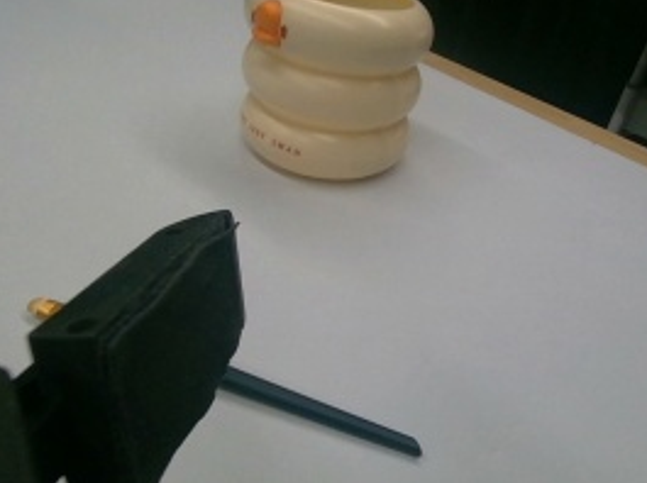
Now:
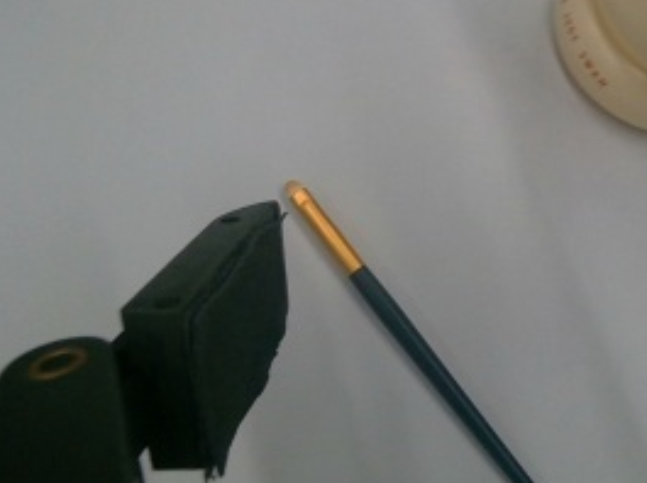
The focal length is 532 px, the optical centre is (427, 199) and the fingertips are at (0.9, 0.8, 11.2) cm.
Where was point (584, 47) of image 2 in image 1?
[272, 136]
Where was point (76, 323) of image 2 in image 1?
out of view
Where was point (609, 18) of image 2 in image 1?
[277, 108]
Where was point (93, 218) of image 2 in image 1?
out of view
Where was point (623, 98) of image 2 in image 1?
[319, 159]
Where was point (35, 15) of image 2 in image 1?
out of view
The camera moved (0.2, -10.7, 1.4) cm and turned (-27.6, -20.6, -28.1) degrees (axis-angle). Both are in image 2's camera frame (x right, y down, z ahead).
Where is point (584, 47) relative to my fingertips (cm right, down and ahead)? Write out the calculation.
Same point in image 1: (272, 136)
Lens distortion: small
With the camera's turn undone = (272, 136) rotated by (27.6, 20.6, 28.1) degrees = (581, -184)
Disparity in y = -184 − 47 = -231 px
Pixels from centre = -184 − 199 = -383 px
Depth = (focal length × move down − pixels from centre × move ahead) / disparity = (532 × (-10.7) − (-383) × 1.4) / (-231) = (-5692.4 − (-536.2)) / (-231) = -5156.2 / (-231) = 22.3 cm
Right of the camera = (x − centre x) × depth / focal length = (584 − 427) × 22.3 / 532 = 6.6 cm
Down from the camera = (y − centre y) × depth / focal length = (47 − 199) × 22.3 / 532 = -6.4 cm
Offset = (right, down, depth) − fingertips = (6.6, -6.4, 22.3) − (0.9, 0.8, 11.2) = (5.7, -7.2, 11.1) cm
Between the fingers? no
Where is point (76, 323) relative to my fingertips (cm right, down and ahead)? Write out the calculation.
Same point in image 1: out of view, so can't triangulate
Depth by eye ≈ 16.0 cm
Right of the camera ≈ -10.7 cm
Down from the camera ≈ 3.8 cm
Offset = (right, down, depth) − fingertips = (-10.7, 3.8, 16.0) − (0.9, 0.8, 11.2) = (-11.6, 3.0, 4.8) cm
Between the fingers? no
